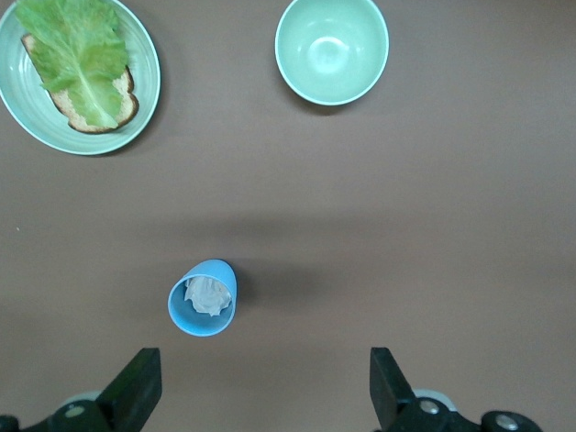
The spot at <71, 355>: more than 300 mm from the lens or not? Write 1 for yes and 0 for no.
1
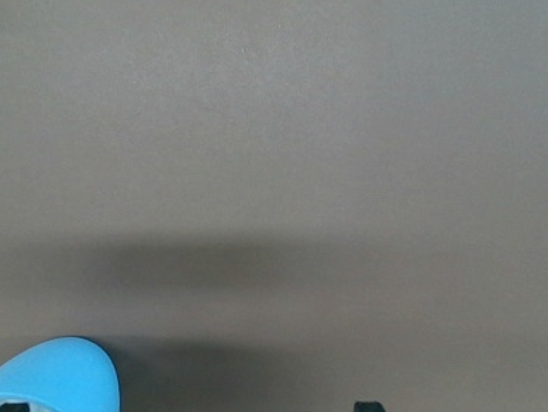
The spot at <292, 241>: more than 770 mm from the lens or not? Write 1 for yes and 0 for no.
0
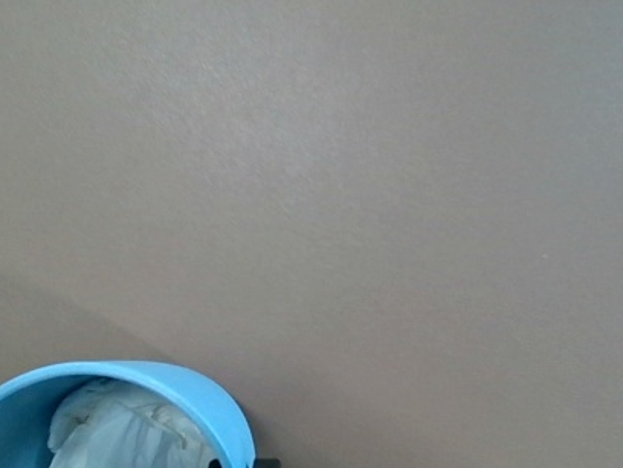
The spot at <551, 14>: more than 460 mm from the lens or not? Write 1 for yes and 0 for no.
0
